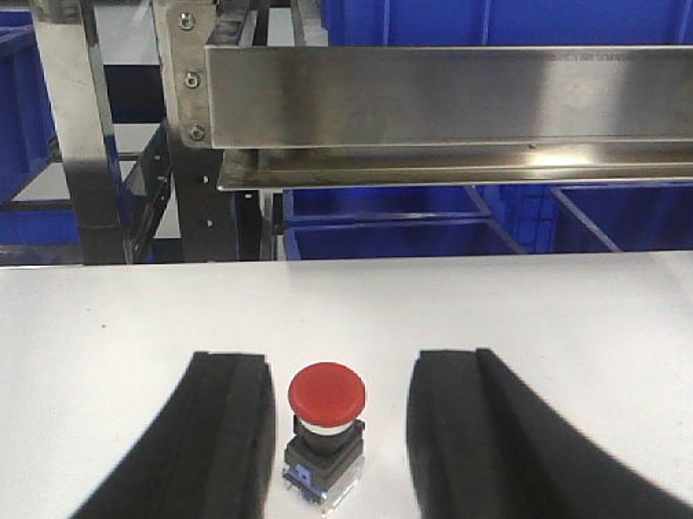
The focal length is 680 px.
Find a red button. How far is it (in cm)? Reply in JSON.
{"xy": [325, 393], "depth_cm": 32.9}
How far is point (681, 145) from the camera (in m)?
0.53
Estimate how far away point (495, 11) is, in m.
0.46
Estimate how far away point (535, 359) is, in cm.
46.3
